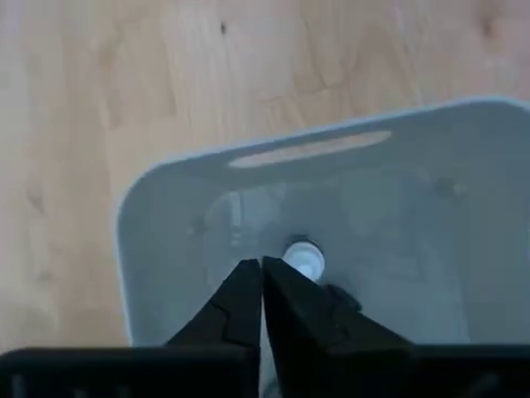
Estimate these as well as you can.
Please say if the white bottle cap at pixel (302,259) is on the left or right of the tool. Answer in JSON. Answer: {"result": "right"}
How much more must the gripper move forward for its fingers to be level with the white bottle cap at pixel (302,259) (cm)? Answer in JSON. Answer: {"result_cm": 4.7}
